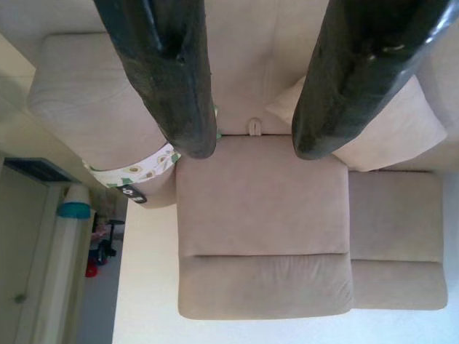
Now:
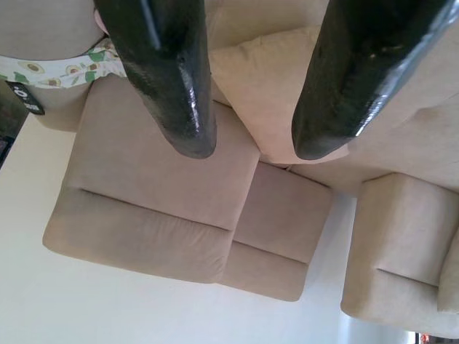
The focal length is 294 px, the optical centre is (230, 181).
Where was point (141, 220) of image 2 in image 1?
[256, 269]
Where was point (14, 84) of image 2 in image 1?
[123, 187]
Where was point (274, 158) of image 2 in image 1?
[364, 167]
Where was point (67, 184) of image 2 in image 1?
[182, 255]
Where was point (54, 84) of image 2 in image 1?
[151, 175]
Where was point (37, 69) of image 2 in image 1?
[137, 169]
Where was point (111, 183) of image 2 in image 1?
[219, 242]
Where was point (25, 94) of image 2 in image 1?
[131, 191]
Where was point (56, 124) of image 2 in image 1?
[156, 205]
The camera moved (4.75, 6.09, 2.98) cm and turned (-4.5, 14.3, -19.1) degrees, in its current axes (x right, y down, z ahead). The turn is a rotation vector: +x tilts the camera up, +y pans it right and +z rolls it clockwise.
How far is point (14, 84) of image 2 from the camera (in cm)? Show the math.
Match in image 1: (123, 187)
Lens distortion: small
With the camera's turn undone = (123, 187) rotated by (4.5, -14.3, 19.1) degrees = (39, 110)
Parallax in y = 110 - 84 = 26 px
Pixels from centre = 110 - 181 = -71 px
Depth = (focal length * move down - pixels from centre * move ahead) / parallax = (294 * 6.09 - (-71) * 2.98) / 26 = (1790.46 - (-211.58)) / 26 = 2002.04 / 26 = 77.0 cm
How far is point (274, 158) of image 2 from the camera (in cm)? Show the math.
Match in image 1: (364, 167)
Lens distortion: small
With the camera's turn undone = (364, 167) rotated by (4.5, -14.3, 19.1) degrees = (285, 176)
Parallax in y = 176 - 158 = 18 px
Pixels from centre = 176 - 181 = -5 px
Depth = (focal length * move down - pixels from centre * move ahead) / parallax = (294 * 6.09 - (-5) * 2.98) / 18 = (1790.46 - (-14.9)) / 18 = 1805.36 / 18 = 100.3 cm
